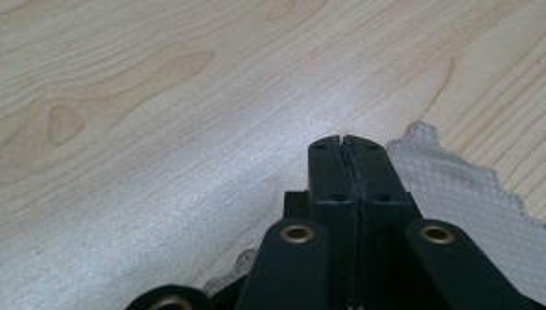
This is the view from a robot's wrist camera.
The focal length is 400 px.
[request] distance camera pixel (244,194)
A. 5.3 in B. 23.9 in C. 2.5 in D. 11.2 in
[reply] A
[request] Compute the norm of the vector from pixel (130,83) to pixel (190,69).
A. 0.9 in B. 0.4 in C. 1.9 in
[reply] A
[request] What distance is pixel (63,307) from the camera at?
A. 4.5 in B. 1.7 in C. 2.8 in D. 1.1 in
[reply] A
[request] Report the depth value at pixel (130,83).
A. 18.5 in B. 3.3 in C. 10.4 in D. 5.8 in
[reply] D
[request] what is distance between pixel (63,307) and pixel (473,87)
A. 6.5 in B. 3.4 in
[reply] A
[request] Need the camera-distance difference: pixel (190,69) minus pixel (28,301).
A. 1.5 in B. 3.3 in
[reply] A
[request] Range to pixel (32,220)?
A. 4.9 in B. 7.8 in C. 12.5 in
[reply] A
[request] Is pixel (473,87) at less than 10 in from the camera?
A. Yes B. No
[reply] A
